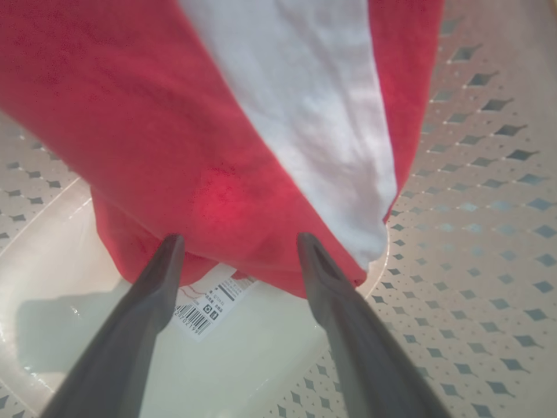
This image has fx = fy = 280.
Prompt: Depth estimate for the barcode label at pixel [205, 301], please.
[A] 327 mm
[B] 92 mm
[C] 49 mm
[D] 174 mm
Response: D

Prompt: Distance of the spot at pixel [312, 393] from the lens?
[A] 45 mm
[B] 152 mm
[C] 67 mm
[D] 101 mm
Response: B

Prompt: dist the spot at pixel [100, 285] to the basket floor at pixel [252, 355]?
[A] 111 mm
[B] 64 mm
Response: A

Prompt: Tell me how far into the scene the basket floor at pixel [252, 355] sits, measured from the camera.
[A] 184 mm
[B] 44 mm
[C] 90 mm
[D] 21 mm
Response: A

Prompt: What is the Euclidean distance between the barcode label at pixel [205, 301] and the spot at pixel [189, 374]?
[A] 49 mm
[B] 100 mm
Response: A

